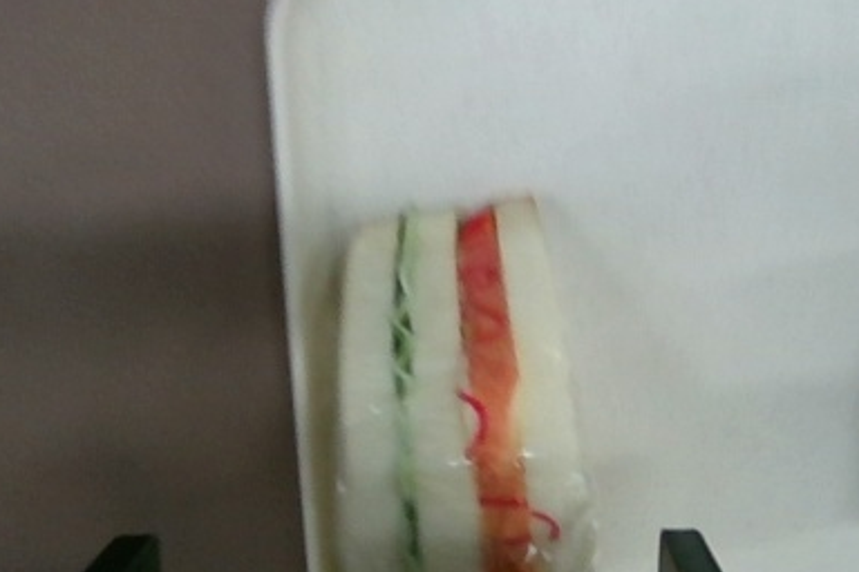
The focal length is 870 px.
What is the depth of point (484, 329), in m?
0.201
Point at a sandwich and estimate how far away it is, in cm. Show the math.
Location: (464, 463)
Edge pixels: (340, 467), (582, 464)
Size in the image = sqrt((582 - 340)**2 + (467 - 464)**2) = 242 px
True size ~ 5.1 cm
Distance from the camera = focal length * true size / size in the image = 870 * 5.1 / 242 = 18.3 cm
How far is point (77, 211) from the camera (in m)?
0.227
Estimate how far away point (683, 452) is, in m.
0.246
